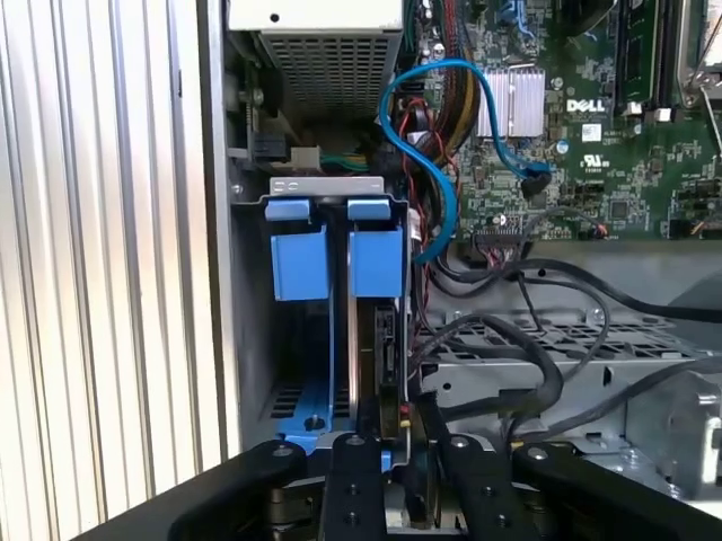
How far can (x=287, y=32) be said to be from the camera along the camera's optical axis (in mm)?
158

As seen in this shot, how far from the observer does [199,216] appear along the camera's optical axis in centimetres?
32.5

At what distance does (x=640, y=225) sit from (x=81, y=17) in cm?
41.9

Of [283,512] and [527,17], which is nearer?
[283,512]

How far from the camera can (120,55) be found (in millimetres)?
310

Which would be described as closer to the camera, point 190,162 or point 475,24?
point 475,24

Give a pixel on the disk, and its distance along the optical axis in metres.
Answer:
[381,338], 0.187 metres

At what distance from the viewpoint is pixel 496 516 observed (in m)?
0.07

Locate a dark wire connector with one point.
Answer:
[413, 489]

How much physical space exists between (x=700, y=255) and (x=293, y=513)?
365 mm

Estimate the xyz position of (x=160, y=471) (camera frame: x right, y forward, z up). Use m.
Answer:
(-0.156, 0.346, -0.153)

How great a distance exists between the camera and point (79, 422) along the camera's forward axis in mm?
339

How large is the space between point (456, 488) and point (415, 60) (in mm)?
263

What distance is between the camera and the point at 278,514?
0.10 meters

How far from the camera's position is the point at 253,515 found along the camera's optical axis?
0.09m

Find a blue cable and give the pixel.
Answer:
[450, 205]

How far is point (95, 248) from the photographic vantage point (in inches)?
12.76

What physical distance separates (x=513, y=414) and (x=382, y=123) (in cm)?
16.6

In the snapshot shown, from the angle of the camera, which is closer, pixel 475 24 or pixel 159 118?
pixel 475 24

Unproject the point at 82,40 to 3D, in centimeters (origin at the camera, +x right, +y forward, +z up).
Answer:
(-19.3, 30.7, 16.5)
